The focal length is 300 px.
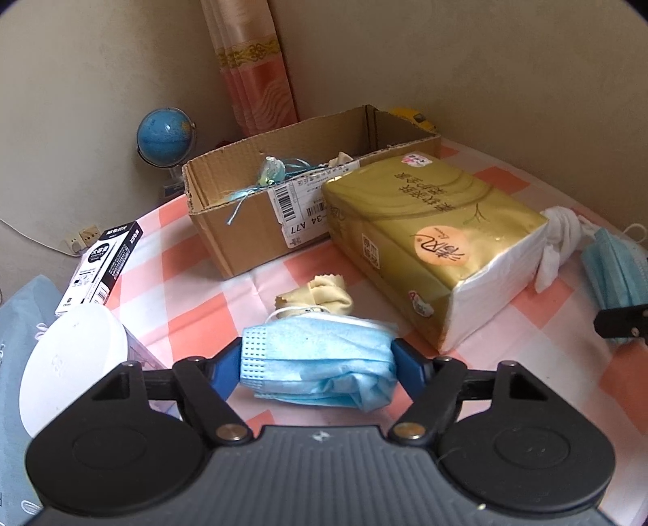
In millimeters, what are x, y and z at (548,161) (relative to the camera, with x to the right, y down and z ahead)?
(267, -129, 259)

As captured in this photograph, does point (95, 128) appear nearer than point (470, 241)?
No

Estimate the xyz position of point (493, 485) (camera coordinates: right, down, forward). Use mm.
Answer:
(33, 41, 39)

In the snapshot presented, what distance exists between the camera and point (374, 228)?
0.562 feet

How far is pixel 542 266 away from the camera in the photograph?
169 millimetres

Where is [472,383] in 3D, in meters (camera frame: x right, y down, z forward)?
(0.048, 0.035, 0.081)

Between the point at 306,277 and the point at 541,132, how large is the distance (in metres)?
0.312

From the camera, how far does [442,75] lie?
1.097 ft

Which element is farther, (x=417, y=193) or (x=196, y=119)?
(x=196, y=119)

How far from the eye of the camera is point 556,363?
13.5 cm

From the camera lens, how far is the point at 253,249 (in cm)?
23.5

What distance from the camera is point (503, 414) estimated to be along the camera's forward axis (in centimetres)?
5.9

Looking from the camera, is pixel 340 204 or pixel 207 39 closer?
pixel 340 204

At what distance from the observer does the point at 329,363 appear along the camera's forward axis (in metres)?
0.123

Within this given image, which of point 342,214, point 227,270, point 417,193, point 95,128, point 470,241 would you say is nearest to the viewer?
point 470,241

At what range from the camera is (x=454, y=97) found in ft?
1.112

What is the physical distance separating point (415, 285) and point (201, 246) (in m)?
0.228

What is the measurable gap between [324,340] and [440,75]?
1.336 feet

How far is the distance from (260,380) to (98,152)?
1217 millimetres

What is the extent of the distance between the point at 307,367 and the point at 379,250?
85mm

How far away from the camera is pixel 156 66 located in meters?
0.802

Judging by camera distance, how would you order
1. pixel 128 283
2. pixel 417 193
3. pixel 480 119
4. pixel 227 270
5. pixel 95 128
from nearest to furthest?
pixel 417 193 → pixel 227 270 → pixel 128 283 → pixel 480 119 → pixel 95 128

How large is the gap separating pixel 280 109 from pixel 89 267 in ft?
2.242
